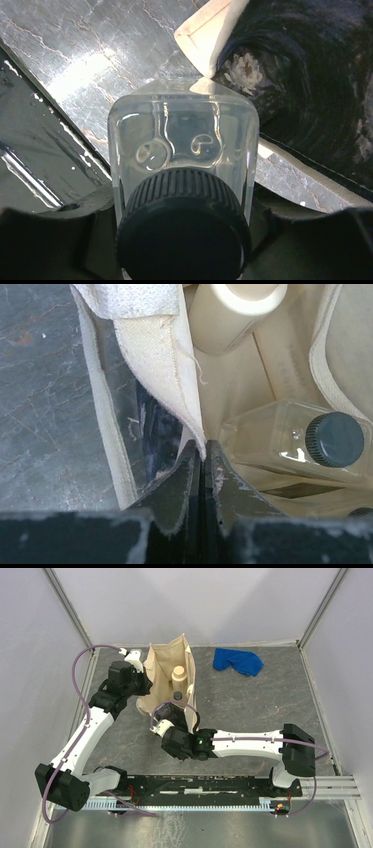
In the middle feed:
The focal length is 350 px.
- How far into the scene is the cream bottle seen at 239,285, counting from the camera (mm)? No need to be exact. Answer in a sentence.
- Along the camera's viewing axis, the cream bottle seen at 239,285 is 259 mm out.
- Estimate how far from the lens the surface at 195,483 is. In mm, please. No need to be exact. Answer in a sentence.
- The distance between the lens and the surface at 195,483 is 99 mm.
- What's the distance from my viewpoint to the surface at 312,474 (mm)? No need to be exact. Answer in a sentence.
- The distance between the lens and the surface at 312,474 is 233 mm.
